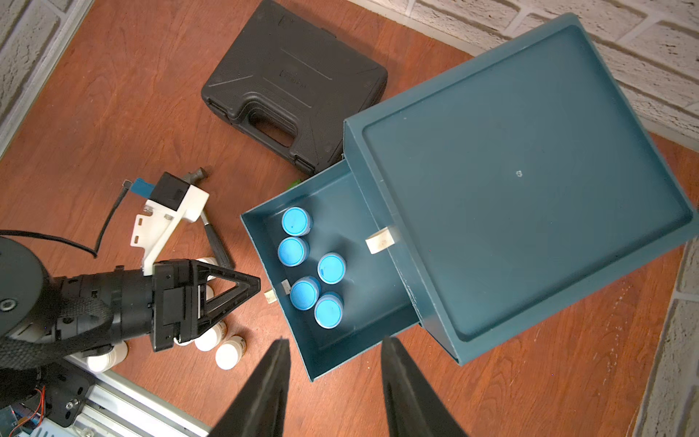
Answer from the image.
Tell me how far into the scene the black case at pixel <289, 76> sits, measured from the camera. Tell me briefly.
Approximately 36.0cm.

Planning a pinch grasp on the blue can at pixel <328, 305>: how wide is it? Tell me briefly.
Just about 3.4cm.

